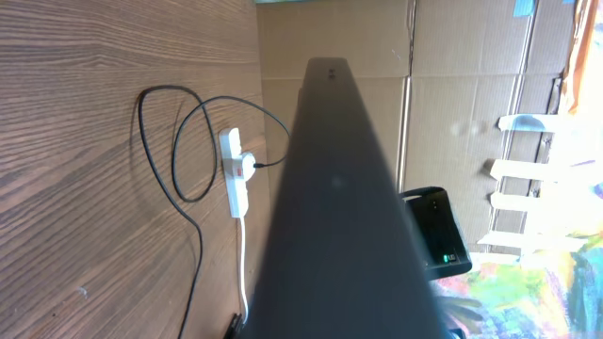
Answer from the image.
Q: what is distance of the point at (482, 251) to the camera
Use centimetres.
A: Approx. 105.0 cm.
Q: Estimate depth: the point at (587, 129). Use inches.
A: Approx. 34.6 in.
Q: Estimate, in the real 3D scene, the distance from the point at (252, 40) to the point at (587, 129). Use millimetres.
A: Approx. 997 mm.
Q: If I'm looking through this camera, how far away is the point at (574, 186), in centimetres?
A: Approx. 93.7 cm.
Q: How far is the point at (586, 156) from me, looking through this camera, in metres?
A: Approx. 0.904 m.
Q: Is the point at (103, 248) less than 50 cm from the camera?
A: Yes.
